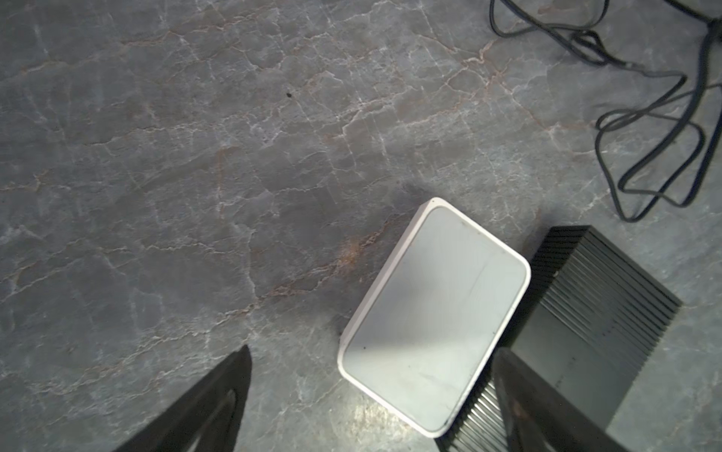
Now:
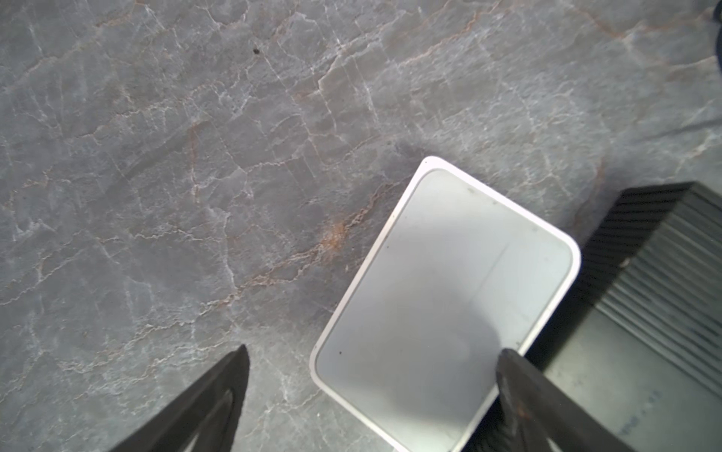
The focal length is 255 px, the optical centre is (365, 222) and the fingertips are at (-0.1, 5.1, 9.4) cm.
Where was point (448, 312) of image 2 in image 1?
[447, 313]
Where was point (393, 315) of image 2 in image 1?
[406, 316]
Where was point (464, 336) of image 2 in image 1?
[458, 331]
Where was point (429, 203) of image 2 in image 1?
[434, 231]
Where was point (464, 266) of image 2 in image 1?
[458, 278]
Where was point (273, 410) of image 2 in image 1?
[287, 411]
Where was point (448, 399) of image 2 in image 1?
[447, 379]
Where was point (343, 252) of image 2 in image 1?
[358, 267]
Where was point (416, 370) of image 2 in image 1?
[424, 358]
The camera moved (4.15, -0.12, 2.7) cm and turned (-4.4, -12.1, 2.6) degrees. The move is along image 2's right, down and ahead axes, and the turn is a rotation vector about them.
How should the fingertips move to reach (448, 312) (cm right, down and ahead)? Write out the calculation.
Same point in image 1: (447, 313)
Lens distortion: small
Without the rotation = (447, 313) rotated by (4.4, 12.1, -2.6) degrees = (513, 294)
Disparity in x = 513 − 448 = 65 px
Pixels from centre = 513 − 365 = 148 px
Depth = (focal length × move right − pixels from centre × move ahead) / disparity = (255 × 4.15 − 148 × 2.7) / 65 = (1058.25 − 399.6) / 65 = 658.65 / 65 = 10.1 cm
Right of the camera ≈ 3.3 cm
Down from the camera ≈ 3.4 cm
From the fingertips = (right, down, depth) − fingertips = (3.3, 3.4, 10.1) − (-0.1, 5.1, 9.4) = (3.4, -1.7, 0.7) cm
Between the fingers? maybe
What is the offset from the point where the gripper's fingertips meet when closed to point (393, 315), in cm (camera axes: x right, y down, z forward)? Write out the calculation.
Same point in image 1: (406, 316)
Lens distortion: small
Without the rotation = (406, 316) rotated by (4.4, 12.1, -2.6) degrees = (466, 296)
Disparity in x = 466 − 393 = 73 px
Pixels from centre = 466 − 365 = 101 px
Depth = (focal length × move right − pixels from centre × move ahead) / disparity = (255 × 4.15 − 101 × 2.7) / 73 = (1058.25 − 272.7) / 73 = 785.55 / 73 = 10.8 cm
Right of the camera ≈ 1.2 cm
Down from the camera ≈ 3.7 cm
From the fingertips = (right, down, depth) − fingertips = (1.2, 3.7, 10.8) − (-0.1, 5.1, 9.4) = (1.3, -1.4, 1.4) cm
Between the fingers? no
